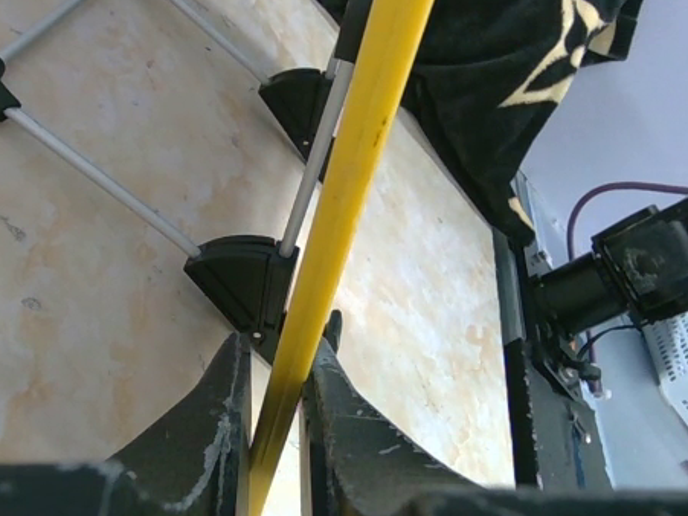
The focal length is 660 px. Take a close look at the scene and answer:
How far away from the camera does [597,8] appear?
611 mm

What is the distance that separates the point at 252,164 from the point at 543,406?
0.300m

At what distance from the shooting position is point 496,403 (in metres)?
0.448

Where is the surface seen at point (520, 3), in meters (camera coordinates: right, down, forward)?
(0.143, -0.208, 0.558)

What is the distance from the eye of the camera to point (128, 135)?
0.264 meters

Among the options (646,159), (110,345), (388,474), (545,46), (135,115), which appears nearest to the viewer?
(388,474)

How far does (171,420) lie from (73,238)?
0.460 ft

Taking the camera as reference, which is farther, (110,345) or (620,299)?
(620,299)

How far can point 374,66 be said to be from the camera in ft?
0.260

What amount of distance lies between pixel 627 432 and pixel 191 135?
0.563 metres

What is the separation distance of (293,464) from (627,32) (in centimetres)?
71.7

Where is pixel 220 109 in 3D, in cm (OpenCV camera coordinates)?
(-6.5, -7.7, 33.7)

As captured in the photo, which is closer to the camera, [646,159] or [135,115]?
[135,115]

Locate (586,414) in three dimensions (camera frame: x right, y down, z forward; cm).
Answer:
(20.1, 13.1, 57.4)

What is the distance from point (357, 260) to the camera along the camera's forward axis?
1.256ft

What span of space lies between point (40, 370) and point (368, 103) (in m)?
0.140

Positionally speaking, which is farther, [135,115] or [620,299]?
[620,299]

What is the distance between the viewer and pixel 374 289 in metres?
0.382

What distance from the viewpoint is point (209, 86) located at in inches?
13.30

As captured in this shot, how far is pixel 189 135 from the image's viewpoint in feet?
0.990

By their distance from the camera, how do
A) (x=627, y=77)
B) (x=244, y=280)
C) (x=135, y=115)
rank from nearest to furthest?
(x=244, y=280) < (x=135, y=115) < (x=627, y=77)

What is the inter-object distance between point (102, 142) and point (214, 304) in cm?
7.6

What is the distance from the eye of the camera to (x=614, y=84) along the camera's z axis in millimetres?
828
